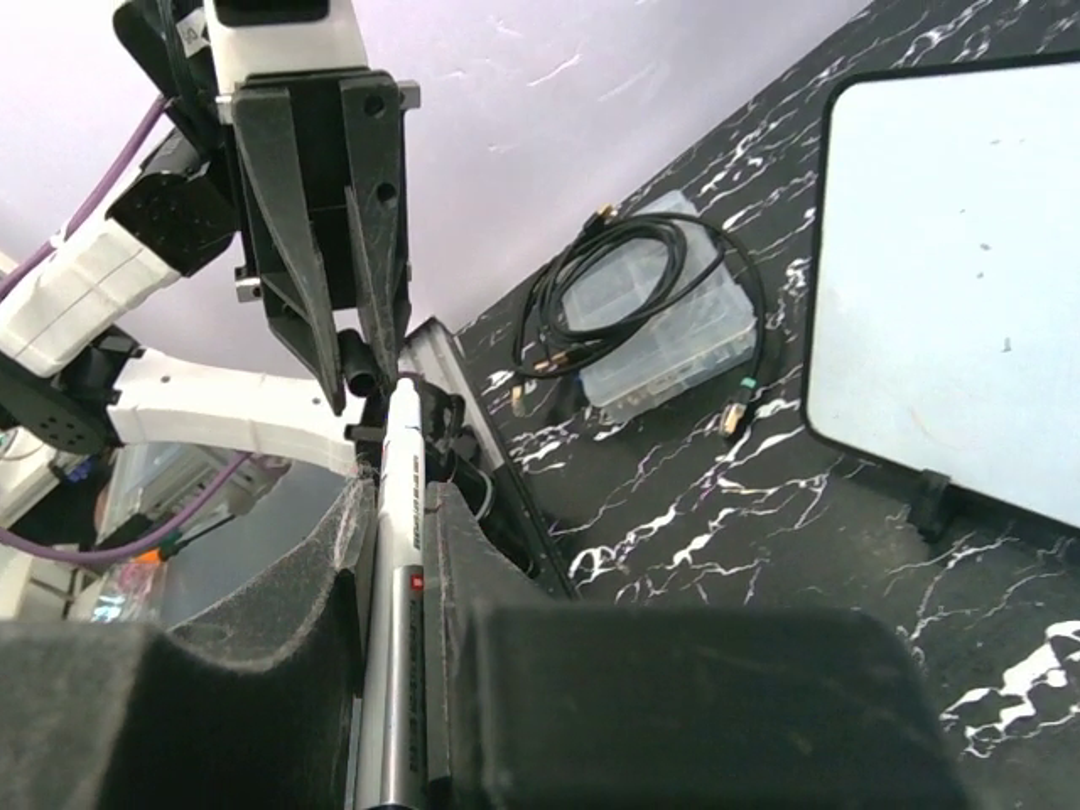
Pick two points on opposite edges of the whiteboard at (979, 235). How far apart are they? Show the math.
Physical span ≈ 20.2 cm
Edge pixels: (979, 71), (979, 493)
Apparent span = 493 - 71 = 422 px
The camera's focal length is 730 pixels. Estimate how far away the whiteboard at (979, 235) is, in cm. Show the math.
Depth = focal length · physical span / apparent span = 730 · 20.2 / 422 = 34.9 cm
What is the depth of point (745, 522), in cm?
47.4
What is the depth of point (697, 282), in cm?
54.3
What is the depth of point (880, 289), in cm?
39.0
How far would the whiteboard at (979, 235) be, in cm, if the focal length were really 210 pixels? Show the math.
Depth = focal length · physical span / apparent span = 210 · 20.2 / 422 = 10.1 cm
